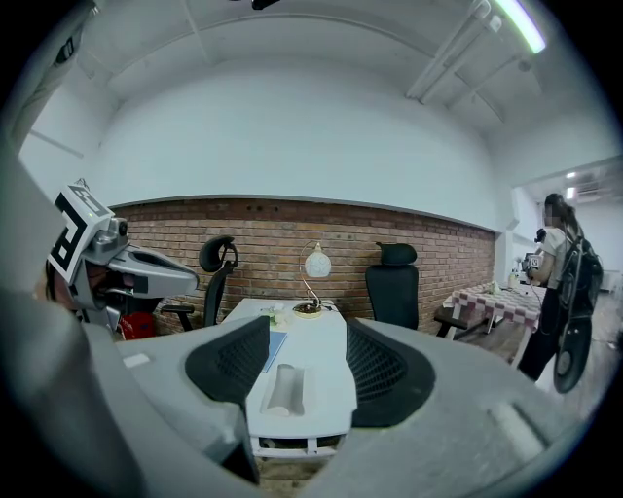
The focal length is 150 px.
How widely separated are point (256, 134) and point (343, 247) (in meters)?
1.00

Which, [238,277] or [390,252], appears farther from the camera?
[238,277]

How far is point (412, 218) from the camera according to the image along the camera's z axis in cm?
107.9

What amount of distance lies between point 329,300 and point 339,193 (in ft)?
2.41

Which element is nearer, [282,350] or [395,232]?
[282,350]

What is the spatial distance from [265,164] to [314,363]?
104.3cm

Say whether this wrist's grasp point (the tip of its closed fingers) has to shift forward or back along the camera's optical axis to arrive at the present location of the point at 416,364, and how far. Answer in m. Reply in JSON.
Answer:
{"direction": "back", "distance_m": 0.066}

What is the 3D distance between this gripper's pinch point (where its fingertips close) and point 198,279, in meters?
0.15

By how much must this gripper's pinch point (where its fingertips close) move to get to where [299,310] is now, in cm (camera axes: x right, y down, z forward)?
(-3.9, 28.9, 64.4)

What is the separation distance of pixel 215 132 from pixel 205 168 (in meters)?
0.30

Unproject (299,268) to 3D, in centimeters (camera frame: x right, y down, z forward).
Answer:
(-6.0, 15.1, 100.5)

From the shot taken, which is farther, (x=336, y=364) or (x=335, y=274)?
(x=335, y=274)

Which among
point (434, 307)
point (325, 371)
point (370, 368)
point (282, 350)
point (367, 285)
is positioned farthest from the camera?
point (434, 307)

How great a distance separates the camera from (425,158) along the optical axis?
3.169 feet

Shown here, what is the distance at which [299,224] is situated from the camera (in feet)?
3.29

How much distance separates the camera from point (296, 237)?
1.00 m

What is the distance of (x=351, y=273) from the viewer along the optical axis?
1035 mm

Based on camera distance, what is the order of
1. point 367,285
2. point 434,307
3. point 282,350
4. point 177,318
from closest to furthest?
point 282,350 → point 367,285 → point 177,318 → point 434,307

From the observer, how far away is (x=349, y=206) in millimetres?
1031

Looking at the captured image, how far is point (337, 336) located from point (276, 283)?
563 millimetres

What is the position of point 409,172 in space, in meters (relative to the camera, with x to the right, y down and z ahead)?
(0.790, -0.581, 0.945)

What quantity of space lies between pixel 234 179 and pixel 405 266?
129.5 cm

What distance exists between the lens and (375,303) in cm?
79.5

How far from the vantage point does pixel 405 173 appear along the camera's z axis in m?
0.94

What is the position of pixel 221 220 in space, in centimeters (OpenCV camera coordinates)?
(-61.8, -19.1, 95.8)

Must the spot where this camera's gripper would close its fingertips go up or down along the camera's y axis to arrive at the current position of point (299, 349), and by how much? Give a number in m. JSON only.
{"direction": "down", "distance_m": 0.319}

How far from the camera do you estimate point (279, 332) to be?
1.841ft
